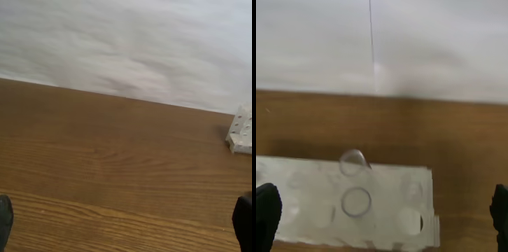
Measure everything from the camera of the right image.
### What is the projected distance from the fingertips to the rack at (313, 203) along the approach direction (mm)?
45 millimeters

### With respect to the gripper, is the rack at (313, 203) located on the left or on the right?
Left

